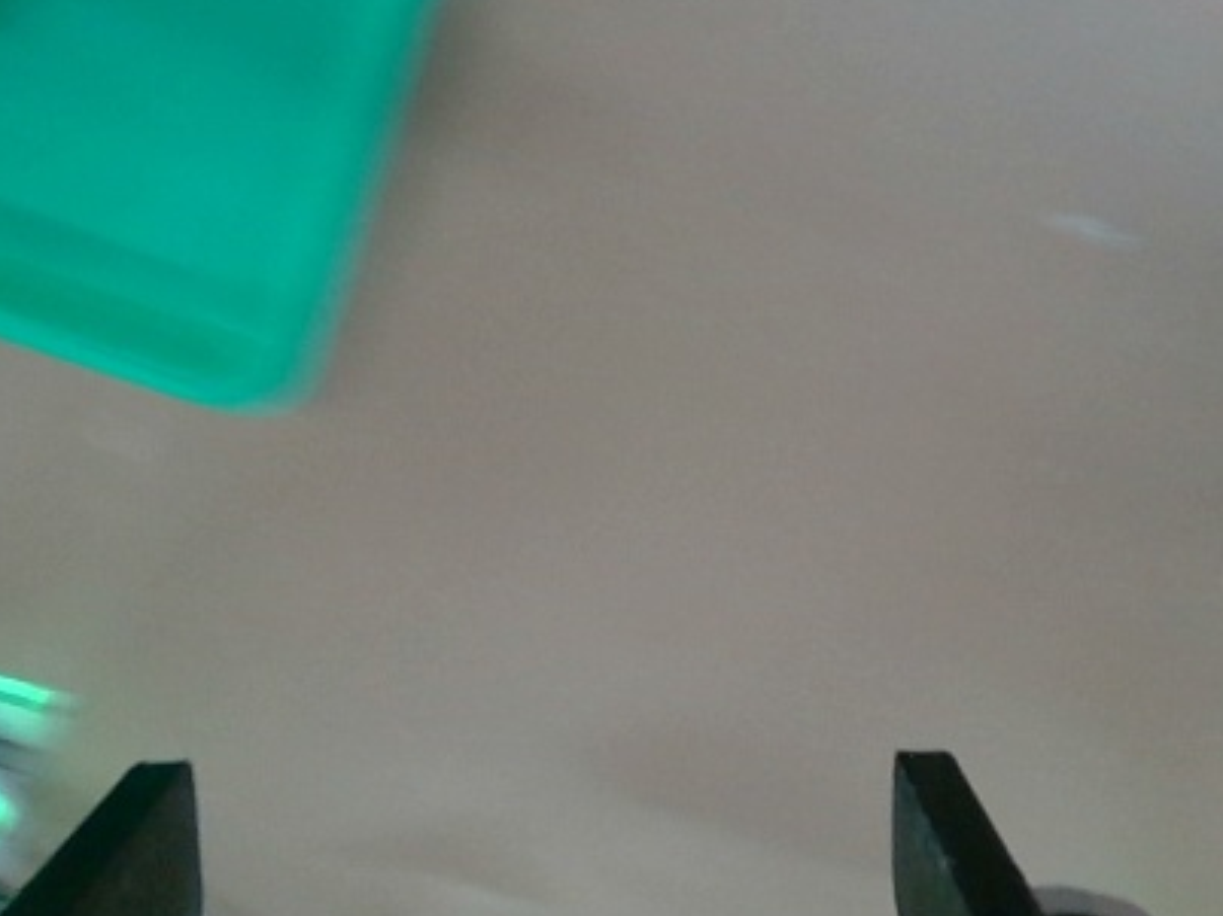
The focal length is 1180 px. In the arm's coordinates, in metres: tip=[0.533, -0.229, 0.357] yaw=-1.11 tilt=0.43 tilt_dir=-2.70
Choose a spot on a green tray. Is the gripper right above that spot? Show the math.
Green tray: pixel (108, 165)
Spot straight below the gripper: (604, 49)
Offset right in the image ~ -0.214 m
Offset up in the image ~ -0.044 m
Image right, in the arm's axes = (cos(yaw), sin(yaw)) = (cos(-1.11), sin(-1.11)) = (0.445, -0.896)
Image up, in the arm's axes = (-sin(yaw), cos(yaw)) = (0.896, 0.445)
Move = offset right * image right + offset up * image up = -0.214 * (0.445, -0.896) + (-0.044) * (0.896, 0.445) = (-0.135, 0.172) m
New position = tip + move = (0.533, -0.229) + (-0.135, 0.172) = (0.398, -0.057) m
Distance to move = sqrt((-0.135)**2 + 0.172**2) = 0.219 m
Lined up (within 0.02 m)? 0.219 >= 0.02, so no
